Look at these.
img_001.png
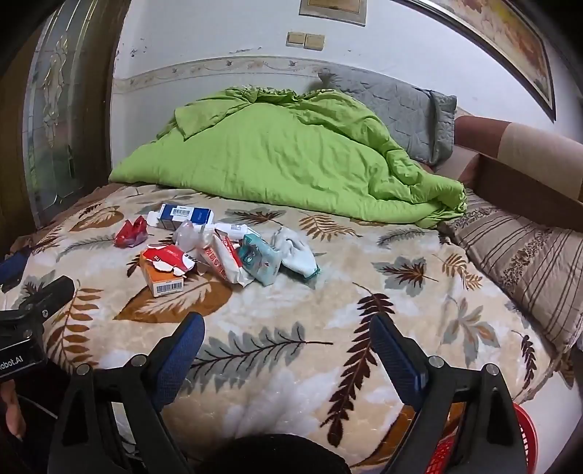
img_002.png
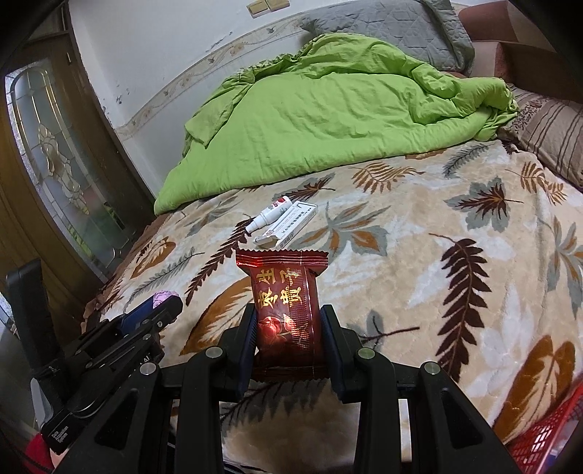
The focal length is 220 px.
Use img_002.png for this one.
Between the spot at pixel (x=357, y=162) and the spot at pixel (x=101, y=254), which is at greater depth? The spot at pixel (x=101, y=254)
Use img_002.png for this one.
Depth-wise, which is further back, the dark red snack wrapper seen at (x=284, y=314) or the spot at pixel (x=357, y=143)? The spot at pixel (x=357, y=143)
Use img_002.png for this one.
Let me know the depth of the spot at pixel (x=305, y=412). 15.5 centimeters
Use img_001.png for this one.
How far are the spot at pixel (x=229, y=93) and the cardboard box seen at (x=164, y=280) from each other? 78.6 centimeters
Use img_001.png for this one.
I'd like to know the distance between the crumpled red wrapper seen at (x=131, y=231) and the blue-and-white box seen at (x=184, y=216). 11.3 centimeters
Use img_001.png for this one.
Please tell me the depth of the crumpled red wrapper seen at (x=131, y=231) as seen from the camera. 34.8 centimeters
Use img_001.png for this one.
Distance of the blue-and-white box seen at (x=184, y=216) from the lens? 39.8 centimeters
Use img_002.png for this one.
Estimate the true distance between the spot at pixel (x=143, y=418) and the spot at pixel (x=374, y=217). 34.2 centimeters
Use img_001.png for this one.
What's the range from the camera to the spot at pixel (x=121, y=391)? 4.7 centimeters
